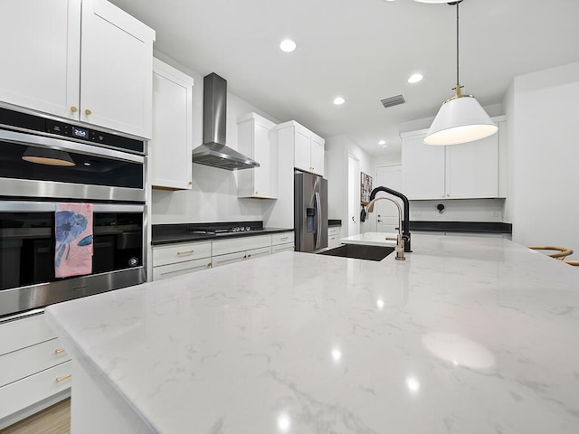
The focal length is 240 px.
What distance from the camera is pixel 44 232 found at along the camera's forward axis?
1.35m

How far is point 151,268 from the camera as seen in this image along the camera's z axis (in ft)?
5.94

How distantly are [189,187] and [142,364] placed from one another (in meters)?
2.17

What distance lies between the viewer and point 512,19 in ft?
6.54

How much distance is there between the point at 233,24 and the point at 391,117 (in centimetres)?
291

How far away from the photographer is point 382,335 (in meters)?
0.45

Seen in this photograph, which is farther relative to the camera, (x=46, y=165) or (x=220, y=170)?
(x=220, y=170)

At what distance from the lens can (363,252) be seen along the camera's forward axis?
2.10 meters

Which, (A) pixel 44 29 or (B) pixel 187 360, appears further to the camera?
(A) pixel 44 29

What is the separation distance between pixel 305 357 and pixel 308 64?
2.86m

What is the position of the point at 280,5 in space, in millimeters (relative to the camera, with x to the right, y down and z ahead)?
(-72, -1608, 1864)

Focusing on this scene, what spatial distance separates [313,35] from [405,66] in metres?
1.11

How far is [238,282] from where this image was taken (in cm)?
81

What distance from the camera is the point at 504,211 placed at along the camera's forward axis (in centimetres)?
351

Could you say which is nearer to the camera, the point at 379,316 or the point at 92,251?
the point at 379,316

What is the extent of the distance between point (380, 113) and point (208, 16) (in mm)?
2785

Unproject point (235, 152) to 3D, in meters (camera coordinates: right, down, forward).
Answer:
(-0.59, -0.71, 2.67)

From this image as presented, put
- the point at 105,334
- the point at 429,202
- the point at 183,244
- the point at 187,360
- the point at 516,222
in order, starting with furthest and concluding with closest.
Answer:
the point at 429,202
the point at 516,222
the point at 183,244
the point at 105,334
the point at 187,360

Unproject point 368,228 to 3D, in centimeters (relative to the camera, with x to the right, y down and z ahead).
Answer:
(207, 30, 641)

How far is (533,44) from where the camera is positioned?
2.30 m

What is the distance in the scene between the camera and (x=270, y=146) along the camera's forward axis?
3.49 meters

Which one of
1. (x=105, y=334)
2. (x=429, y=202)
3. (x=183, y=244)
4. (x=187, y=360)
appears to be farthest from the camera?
(x=429, y=202)

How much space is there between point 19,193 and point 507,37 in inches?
149
